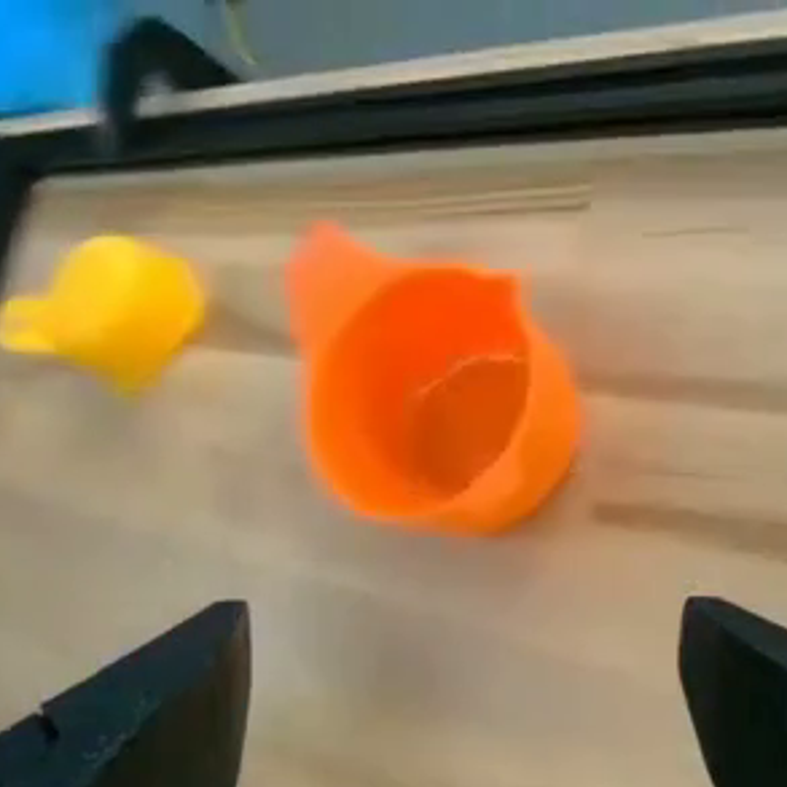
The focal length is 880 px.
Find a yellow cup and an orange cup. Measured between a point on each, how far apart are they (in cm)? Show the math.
Yellow cup: pixel (116, 318), depth ≈ 40.1 cm
Orange cup: pixel (439, 380), depth ≈ 32.9 cm
Difference in the image plane ≈ 14.9 cm
Depth difference = 40.1 - 32.9 = 7.2 cm
Distance = √(difference in the image plane² + depth difference²) = √(14.9² + 7.2²) = 16.5 cm
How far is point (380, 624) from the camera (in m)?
0.327
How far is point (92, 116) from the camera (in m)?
0.484
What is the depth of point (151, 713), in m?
0.073
